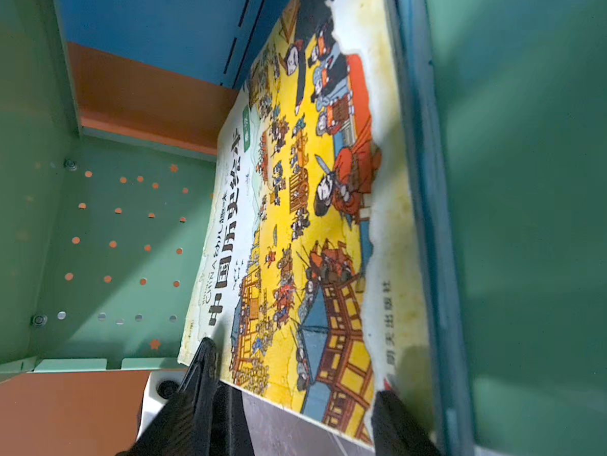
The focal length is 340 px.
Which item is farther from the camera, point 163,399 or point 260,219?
point 163,399

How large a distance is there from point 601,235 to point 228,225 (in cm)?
20.0

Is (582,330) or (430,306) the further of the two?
(430,306)

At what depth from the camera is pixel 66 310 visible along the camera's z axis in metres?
0.279

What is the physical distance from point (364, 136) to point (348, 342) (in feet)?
0.217

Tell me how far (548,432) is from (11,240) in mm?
267

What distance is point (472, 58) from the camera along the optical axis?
99 mm

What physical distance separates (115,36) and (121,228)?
156 mm

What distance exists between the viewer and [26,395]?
2.023 feet

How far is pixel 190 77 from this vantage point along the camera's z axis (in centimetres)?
30.4

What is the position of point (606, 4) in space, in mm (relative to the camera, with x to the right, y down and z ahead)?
(61, -43, 72)

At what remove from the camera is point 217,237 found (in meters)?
0.254

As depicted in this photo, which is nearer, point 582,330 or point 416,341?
point 582,330

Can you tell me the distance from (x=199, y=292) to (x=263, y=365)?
0.118m

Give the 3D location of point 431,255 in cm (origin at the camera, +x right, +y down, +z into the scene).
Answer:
(3.5, 0.7, 9.9)

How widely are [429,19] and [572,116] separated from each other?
5.7 cm

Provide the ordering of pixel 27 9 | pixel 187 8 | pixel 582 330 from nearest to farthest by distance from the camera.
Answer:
pixel 582 330, pixel 27 9, pixel 187 8

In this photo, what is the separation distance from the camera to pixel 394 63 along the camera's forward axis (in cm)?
11.1

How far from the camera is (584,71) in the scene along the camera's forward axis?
0.075 metres

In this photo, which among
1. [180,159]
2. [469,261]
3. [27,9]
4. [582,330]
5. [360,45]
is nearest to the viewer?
[582,330]

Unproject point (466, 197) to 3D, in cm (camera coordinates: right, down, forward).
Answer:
(4.4, -0.8, 9.8)

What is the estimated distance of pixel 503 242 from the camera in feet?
0.288

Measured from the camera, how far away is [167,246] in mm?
331
